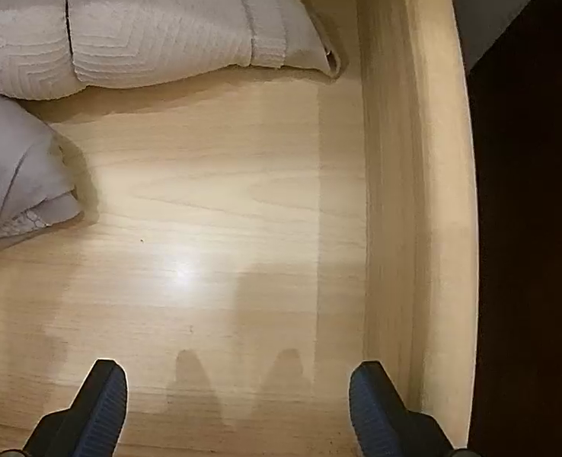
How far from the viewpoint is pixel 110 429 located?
96mm

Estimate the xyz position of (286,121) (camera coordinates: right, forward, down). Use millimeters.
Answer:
(3, 212, -49)

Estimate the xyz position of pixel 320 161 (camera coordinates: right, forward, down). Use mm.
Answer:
(18, 211, -30)

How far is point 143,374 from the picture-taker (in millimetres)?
197

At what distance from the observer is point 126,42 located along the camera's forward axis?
0.163m

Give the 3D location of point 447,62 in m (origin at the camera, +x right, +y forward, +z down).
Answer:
(0.054, 0.137, -0.053)

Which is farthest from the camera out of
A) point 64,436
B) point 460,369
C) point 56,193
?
point 56,193

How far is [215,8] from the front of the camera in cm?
17.1

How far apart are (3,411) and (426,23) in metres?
0.249

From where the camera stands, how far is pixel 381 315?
17.8cm

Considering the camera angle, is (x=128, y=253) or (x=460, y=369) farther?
(x=128, y=253)

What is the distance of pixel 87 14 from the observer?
0.159m

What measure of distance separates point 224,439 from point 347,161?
138 millimetres

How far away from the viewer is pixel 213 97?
211mm

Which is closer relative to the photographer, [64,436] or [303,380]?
[64,436]

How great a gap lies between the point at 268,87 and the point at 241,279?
0.089 metres

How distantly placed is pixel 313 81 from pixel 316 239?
7.5cm

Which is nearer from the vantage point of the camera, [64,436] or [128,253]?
[64,436]

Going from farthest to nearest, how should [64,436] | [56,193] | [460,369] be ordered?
1. [56,193]
2. [460,369]
3. [64,436]

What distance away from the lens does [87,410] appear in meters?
0.087

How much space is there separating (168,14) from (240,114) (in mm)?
60

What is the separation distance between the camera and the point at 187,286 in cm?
20.3

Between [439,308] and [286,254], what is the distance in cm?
8.9
